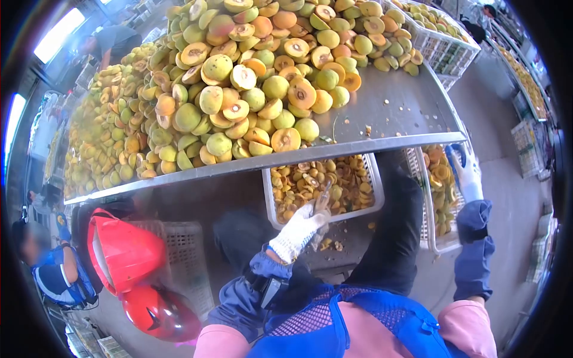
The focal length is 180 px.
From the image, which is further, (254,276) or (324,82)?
(324,82)

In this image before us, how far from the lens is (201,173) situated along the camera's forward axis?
0.403 meters

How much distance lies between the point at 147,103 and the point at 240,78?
0.382m

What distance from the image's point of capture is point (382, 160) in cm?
82.4

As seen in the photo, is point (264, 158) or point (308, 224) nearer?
point (308, 224)

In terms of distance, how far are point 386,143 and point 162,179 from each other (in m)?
0.574

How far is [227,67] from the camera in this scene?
0.333 m

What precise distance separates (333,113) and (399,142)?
0.195 m

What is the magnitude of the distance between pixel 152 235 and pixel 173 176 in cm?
34.6

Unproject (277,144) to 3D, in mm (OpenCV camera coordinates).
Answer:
(-20, -72, 417)

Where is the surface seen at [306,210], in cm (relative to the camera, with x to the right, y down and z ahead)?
(4.0, 6.7, 35.9)

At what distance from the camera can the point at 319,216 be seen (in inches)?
13.46

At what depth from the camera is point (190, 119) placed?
0.360m

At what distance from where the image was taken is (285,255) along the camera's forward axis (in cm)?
31.5

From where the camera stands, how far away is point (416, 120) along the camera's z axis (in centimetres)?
41.7

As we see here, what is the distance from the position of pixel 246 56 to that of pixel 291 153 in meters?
0.278

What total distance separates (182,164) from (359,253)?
74.6 cm

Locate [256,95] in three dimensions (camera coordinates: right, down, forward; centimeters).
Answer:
(-6.5, -18.1, 37.9)

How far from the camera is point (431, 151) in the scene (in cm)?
67.3

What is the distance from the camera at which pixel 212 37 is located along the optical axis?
32.8cm
